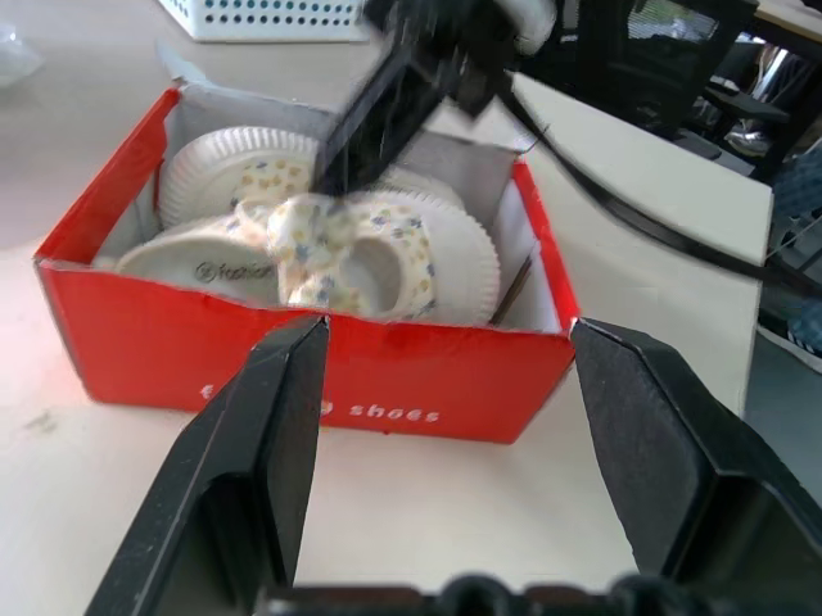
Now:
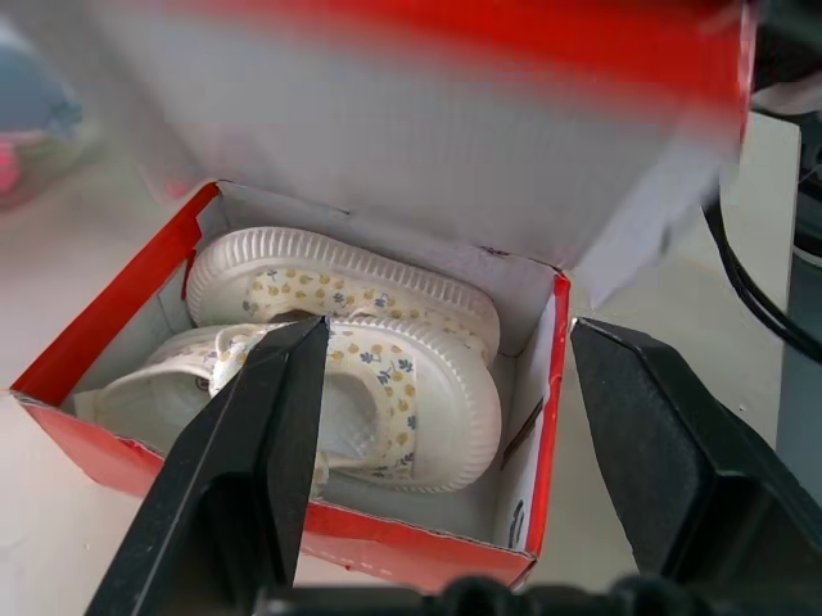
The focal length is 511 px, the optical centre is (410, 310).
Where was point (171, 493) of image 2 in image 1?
on the gripper
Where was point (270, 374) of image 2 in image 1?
on the gripper
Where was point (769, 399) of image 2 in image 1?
hidden
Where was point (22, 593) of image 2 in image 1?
out of view
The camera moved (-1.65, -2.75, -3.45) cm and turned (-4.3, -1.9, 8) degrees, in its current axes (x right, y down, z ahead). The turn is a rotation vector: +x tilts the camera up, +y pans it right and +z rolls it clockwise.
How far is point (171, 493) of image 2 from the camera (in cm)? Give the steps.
Same point in image 1: it moves with the camera, so can't triangulate
Depth by eye: about 6.1 cm
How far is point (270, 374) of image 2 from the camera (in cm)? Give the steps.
Same point in image 1: it moves with the camera, so can't triangulate
Depth by eye: about 7.5 cm
